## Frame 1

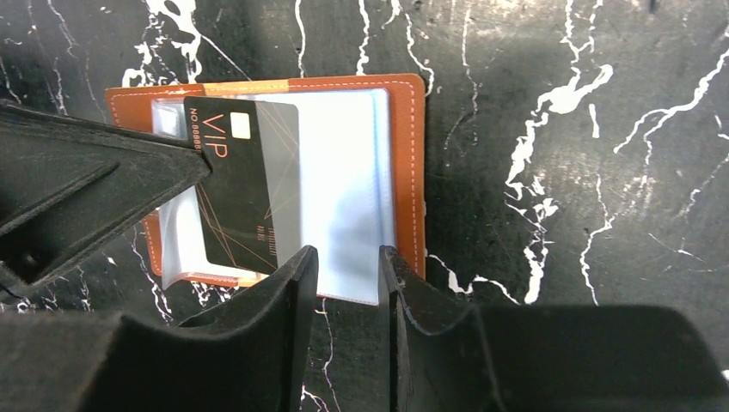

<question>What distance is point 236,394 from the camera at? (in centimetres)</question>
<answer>6.0 centimeters</answer>
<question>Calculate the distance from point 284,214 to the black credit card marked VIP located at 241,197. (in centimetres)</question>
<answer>2.3 centimeters</answer>
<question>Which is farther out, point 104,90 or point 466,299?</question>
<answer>point 104,90</answer>
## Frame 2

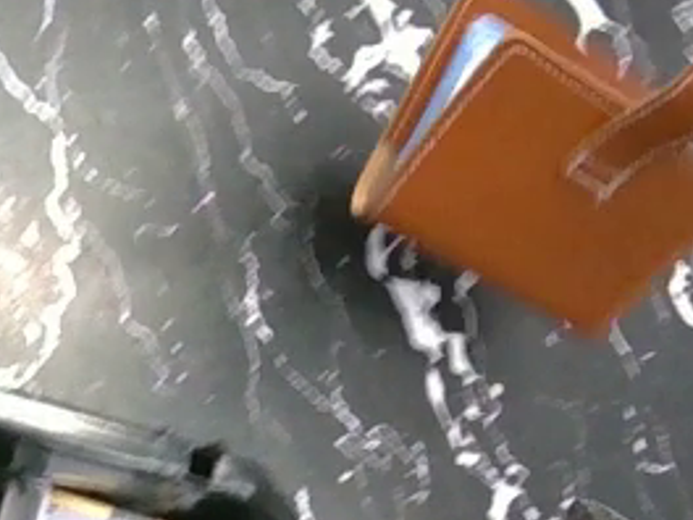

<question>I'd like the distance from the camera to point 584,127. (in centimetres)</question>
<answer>34.3 centimeters</answer>
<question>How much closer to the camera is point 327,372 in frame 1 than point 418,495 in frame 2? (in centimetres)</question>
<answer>17.4 centimeters</answer>
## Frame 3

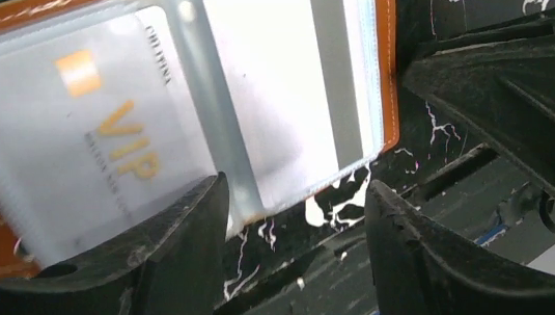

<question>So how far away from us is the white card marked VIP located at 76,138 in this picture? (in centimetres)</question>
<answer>12.8 centimeters</answer>
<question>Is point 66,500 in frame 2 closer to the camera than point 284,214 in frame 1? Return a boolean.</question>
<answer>false</answer>
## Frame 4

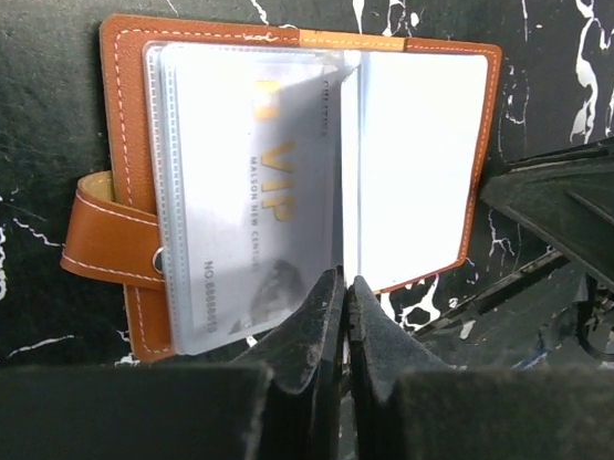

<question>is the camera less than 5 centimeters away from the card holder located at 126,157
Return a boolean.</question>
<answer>false</answer>
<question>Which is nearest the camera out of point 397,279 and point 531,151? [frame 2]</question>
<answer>point 531,151</answer>
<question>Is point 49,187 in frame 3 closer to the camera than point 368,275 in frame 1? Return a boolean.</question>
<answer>true</answer>
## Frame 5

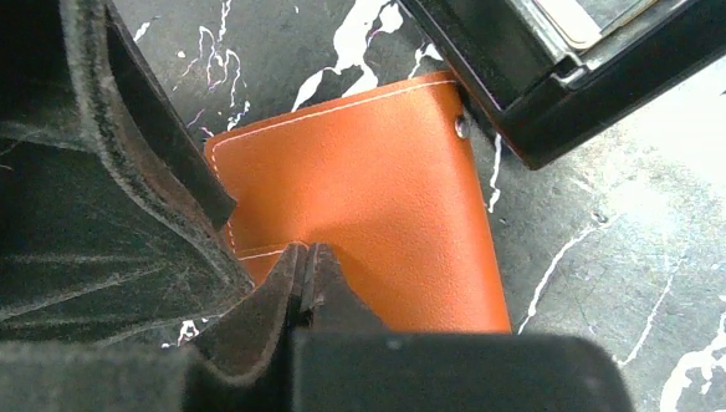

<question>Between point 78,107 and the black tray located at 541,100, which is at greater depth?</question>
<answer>the black tray located at 541,100</answer>
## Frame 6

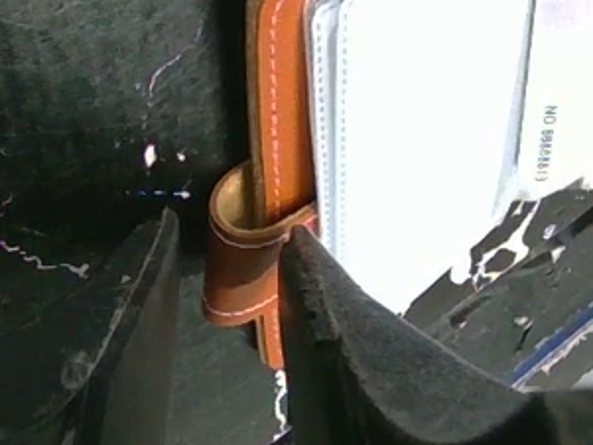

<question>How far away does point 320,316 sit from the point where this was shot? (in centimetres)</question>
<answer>10.0 centimeters</answer>
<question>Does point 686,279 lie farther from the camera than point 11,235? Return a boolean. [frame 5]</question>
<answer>true</answer>
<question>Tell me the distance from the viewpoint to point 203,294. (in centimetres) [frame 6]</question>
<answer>16.8 centimeters</answer>
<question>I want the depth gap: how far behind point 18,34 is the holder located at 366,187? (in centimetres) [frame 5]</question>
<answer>8.5 centimeters</answer>
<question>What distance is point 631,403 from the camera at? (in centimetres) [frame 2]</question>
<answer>44.9 centimeters</answer>
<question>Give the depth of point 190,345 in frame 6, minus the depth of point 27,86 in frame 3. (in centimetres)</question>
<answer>6.1 centimeters</answer>
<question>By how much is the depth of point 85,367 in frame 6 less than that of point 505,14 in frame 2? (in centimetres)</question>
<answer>26.5 centimeters</answer>
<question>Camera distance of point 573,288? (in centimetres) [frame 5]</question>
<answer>15.5 centimeters</answer>
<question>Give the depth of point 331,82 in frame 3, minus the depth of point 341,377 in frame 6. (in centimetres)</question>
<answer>8.2 centimeters</answer>
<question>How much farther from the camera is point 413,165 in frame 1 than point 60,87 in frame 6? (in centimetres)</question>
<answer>3.1 centimeters</answer>
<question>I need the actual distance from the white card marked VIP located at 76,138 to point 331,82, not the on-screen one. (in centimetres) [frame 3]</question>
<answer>8.7 centimeters</answer>
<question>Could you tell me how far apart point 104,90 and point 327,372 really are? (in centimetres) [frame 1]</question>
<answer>19.6 centimeters</answer>
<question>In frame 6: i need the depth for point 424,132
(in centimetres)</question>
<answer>16.5 centimeters</answer>
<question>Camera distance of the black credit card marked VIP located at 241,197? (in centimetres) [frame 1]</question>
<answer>17.6 centimeters</answer>
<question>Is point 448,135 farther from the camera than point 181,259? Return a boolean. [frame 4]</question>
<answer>true</answer>
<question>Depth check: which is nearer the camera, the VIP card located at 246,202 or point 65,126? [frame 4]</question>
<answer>point 65,126</answer>
